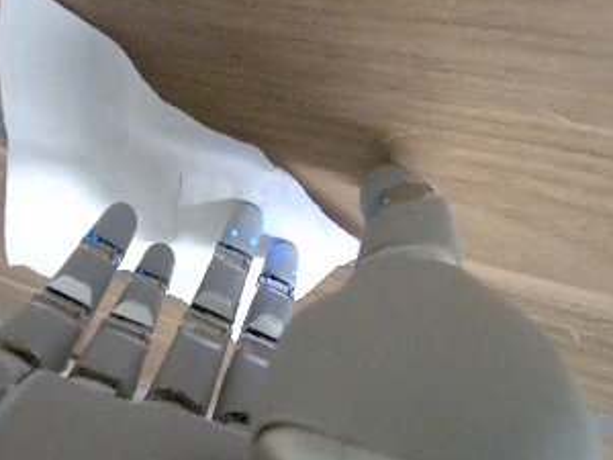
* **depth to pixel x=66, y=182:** 0.165 m.
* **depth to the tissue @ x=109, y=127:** 0.147 m.
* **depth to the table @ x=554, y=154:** 0.134 m.
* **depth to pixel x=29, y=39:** 0.145 m.
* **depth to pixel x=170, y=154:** 0.148 m.
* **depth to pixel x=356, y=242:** 0.156 m.
